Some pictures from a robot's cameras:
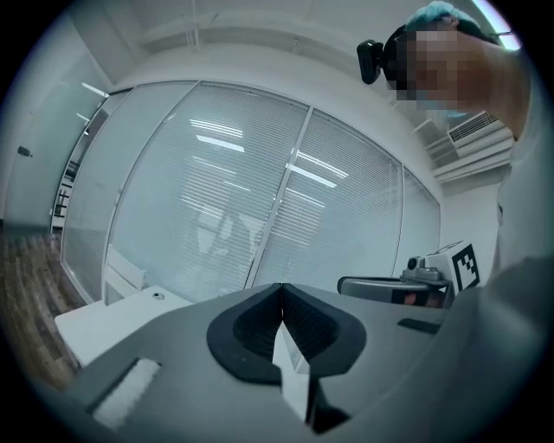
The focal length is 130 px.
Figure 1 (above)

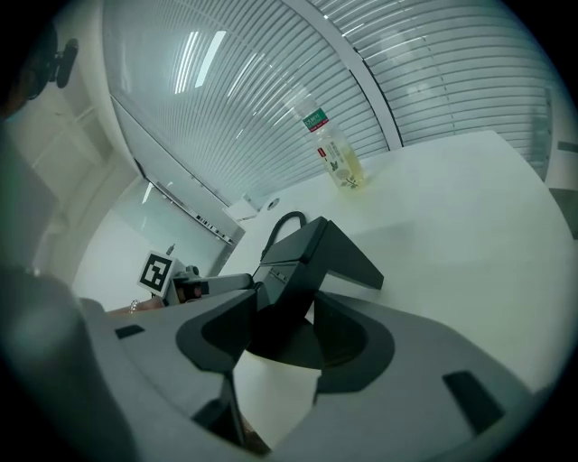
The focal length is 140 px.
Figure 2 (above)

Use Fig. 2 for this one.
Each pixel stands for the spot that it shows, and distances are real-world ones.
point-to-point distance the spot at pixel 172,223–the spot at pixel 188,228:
34.6 cm
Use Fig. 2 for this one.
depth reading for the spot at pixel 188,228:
244.7 cm
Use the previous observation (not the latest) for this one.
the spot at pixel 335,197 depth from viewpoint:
82.0 cm
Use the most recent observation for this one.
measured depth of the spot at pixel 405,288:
11.8 cm
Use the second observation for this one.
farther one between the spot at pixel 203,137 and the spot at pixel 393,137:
The spot at pixel 203,137
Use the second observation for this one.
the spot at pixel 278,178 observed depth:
57.2 cm
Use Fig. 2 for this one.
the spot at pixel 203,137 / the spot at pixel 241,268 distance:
64.0 cm
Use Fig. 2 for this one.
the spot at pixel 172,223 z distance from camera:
220.8 cm
